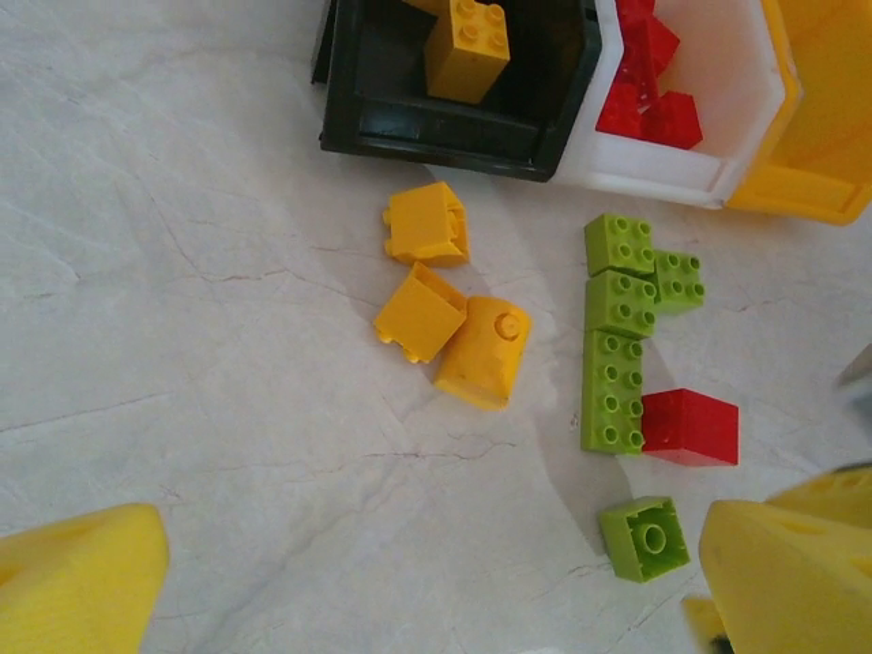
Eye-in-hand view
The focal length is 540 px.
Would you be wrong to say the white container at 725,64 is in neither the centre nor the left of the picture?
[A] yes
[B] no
[B]
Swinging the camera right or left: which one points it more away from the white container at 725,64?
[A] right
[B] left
[B]
